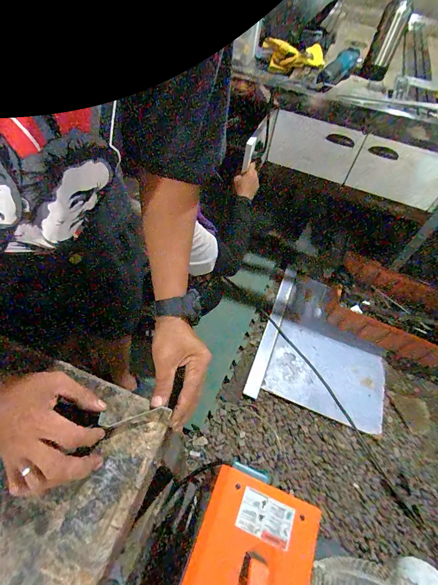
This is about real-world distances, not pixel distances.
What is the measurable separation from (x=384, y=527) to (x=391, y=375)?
0.546 m

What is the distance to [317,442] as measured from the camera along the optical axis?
3.688ft

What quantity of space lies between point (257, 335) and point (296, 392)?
296 millimetres

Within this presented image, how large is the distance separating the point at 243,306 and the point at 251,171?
632 mm

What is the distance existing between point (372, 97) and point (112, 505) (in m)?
1.369

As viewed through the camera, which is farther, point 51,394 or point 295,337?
point 295,337

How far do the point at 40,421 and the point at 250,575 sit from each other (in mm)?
387

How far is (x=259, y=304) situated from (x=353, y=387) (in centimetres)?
53.7

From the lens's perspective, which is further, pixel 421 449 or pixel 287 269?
pixel 287 269

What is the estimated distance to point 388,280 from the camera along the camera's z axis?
1.423 metres

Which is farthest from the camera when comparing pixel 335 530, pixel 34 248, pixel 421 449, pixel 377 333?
pixel 377 333

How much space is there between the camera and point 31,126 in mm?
222

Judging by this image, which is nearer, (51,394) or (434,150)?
(51,394)

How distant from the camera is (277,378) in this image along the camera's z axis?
1.232 meters

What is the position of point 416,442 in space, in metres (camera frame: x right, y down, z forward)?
(0.764, 0.579, 1.145)

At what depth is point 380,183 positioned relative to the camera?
1.210 m

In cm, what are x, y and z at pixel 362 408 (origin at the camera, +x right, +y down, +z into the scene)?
(58.1, 46.6, 119.4)

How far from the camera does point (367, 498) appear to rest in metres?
1.023

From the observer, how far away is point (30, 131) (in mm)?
224

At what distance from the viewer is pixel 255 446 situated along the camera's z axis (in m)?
1.099

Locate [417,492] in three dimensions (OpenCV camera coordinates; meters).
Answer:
(0.696, 0.701, 1.035)

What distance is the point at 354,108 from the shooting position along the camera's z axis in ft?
3.624

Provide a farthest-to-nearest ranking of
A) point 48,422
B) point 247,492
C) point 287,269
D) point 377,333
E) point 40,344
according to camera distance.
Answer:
point 287,269 → point 377,333 → point 247,492 → point 40,344 → point 48,422
